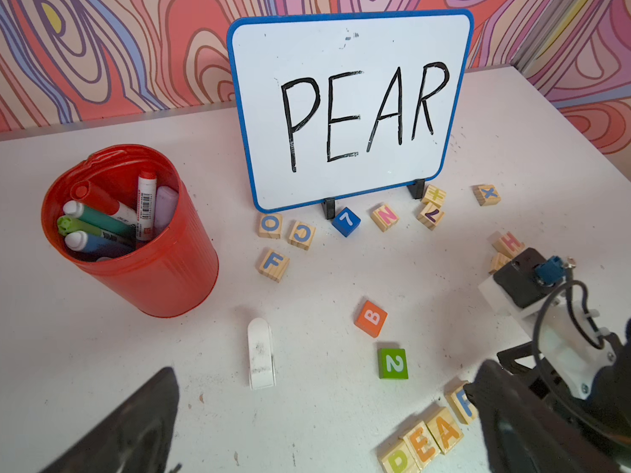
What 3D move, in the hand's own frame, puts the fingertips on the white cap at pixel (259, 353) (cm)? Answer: Left 5.6cm, then down 15.5cm, then forward 14.1cm
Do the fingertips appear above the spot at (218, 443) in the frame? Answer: Yep
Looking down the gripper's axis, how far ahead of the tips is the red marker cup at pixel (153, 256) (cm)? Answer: 12.4cm
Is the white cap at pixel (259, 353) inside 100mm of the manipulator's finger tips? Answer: Nope
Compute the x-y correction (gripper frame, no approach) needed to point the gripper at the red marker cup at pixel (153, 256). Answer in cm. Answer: Left 12.5cm, then down 3.3cm
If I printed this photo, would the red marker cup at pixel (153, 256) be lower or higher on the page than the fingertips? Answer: Higher
